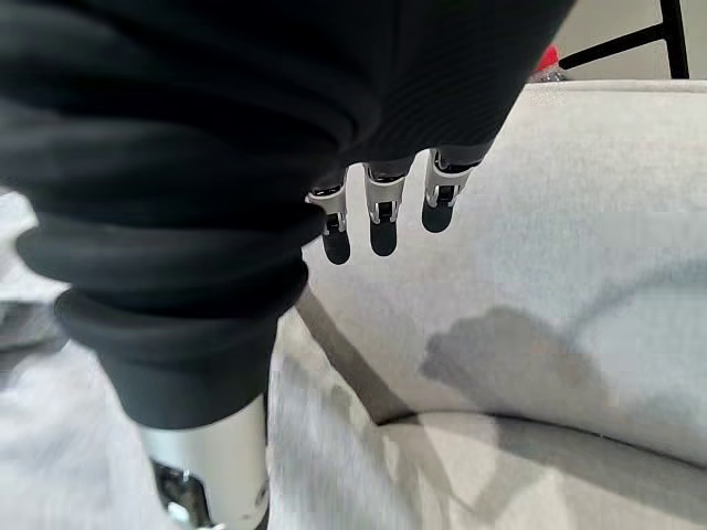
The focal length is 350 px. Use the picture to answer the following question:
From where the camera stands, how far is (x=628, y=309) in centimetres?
19.5

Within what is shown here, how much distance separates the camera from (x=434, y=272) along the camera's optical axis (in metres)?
0.264

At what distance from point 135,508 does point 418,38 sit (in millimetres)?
190

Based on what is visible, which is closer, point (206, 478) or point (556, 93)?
point (206, 478)

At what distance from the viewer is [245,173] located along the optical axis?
0.050m

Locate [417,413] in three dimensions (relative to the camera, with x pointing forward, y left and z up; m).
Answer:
(0.336, -0.077, -0.127)

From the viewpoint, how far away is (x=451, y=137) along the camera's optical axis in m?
0.095

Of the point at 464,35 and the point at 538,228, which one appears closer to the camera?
the point at 464,35

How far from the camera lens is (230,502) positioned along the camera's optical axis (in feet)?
0.212

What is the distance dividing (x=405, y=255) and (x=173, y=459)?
0.765ft

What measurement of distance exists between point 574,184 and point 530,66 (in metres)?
0.150

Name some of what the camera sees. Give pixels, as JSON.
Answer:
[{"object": "sofa", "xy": [619, 221]}]

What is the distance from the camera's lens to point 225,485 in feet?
0.205

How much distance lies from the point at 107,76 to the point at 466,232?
22.8 centimetres

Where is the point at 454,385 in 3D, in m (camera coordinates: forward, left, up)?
(0.300, -0.101, -0.090)

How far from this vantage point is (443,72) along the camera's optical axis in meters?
0.068

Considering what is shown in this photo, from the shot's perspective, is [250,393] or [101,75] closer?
[101,75]

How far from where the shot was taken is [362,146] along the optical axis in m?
0.086
